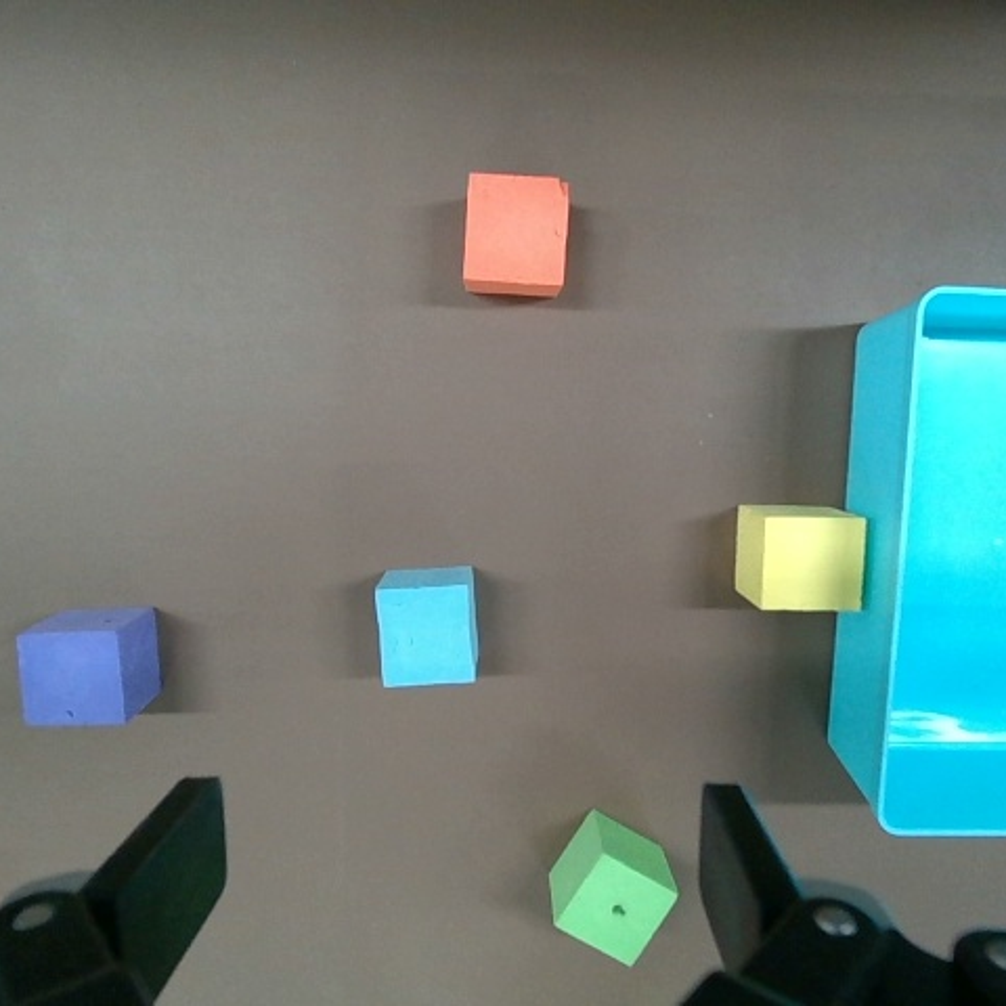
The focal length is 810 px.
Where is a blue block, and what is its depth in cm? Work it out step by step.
Position in the image: (426, 606)
Edge pixels: (424, 571), (431, 684)
Span in pixels = sqrt((431 - 424)^2 + (684 - 571)^2) = 113 px
Actual span ≈ 7.1 cm
Distance from the camera = focal length * actual span / span in pixels = 810 * 7.1 / 113 = 50.9 cm
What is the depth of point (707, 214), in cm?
52.8
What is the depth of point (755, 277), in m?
0.534
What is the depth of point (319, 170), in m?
0.518
